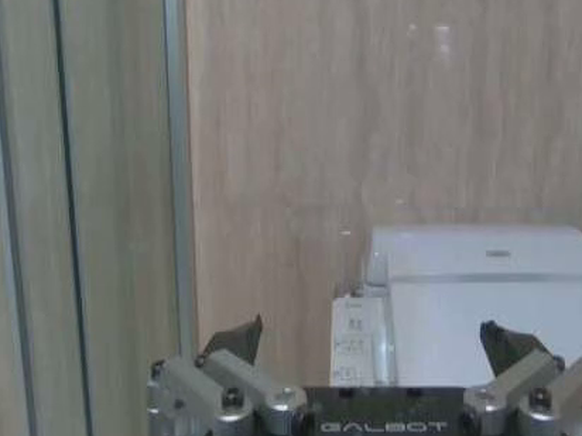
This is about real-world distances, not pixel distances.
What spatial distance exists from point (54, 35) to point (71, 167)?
0.132 meters

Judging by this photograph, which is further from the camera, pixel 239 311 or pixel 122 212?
pixel 239 311

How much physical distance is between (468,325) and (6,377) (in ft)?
3.290

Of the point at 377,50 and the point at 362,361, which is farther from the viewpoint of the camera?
the point at 377,50

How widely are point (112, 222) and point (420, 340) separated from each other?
0.514 metres

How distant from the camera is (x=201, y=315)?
1.077 metres

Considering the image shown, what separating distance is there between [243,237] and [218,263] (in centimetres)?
7.2

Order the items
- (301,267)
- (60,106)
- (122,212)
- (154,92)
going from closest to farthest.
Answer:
(60,106) < (122,212) < (154,92) < (301,267)

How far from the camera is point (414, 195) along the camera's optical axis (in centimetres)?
98.4

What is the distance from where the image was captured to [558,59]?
0.900 m

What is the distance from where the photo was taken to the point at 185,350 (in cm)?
106.6

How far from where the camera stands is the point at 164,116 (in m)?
0.960

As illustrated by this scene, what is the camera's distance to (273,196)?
1.011m

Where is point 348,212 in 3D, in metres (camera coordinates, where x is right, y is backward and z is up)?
(0.128, -1.001, 0.010)

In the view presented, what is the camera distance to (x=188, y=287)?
104.6 centimetres

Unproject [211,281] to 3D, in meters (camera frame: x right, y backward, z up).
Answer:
(-0.173, -1.059, -0.105)

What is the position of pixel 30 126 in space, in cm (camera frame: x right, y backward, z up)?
(-33.1, -63.5, 9.0)

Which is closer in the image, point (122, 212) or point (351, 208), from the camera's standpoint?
point (122, 212)

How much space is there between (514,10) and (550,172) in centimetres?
28.0

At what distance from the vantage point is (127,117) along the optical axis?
84.7 centimetres

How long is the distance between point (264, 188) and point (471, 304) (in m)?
0.501

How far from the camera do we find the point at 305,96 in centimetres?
96.6

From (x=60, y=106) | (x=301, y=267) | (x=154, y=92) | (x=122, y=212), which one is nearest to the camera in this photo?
(x=60, y=106)
